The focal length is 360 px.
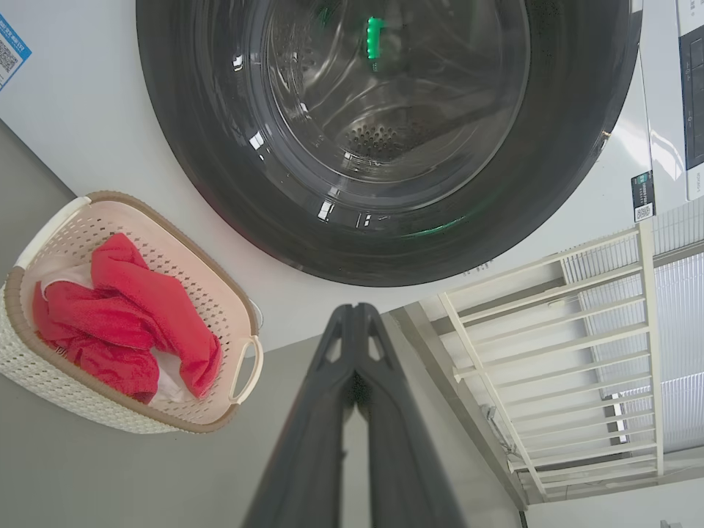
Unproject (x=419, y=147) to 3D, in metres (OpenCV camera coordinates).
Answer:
(0.081, -0.140, 0.427)

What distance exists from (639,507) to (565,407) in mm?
764

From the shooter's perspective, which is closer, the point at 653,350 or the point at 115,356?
the point at 115,356

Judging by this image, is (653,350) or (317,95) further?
(653,350)

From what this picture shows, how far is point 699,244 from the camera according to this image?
1.33 m

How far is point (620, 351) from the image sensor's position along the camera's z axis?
5.353 feet

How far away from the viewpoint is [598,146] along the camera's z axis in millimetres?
351

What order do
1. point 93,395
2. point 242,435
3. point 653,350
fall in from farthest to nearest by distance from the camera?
1. point 653,350
2. point 242,435
3. point 93,395

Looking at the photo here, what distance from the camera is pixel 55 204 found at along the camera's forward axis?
47.2cm

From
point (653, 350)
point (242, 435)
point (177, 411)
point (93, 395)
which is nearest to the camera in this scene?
point (93, 395)

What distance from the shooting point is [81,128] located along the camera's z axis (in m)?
0.42

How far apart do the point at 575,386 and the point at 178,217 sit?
2.03 meters

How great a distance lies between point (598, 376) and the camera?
5.706 ft

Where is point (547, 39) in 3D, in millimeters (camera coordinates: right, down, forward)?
(182, -209, 319)

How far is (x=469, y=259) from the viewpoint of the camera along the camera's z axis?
17.36 inches

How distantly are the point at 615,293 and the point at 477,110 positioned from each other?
148.3 centimetres

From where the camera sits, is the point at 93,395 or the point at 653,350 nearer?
the point at 93,395

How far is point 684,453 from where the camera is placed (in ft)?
6.64

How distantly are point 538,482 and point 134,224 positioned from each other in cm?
273.4

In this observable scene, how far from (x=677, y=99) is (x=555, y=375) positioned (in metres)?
1.74

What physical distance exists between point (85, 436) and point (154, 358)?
11.4 cm

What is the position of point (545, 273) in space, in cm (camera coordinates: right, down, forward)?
(82.6, 4.0, 150.6)

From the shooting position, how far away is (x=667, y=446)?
205.9 cm
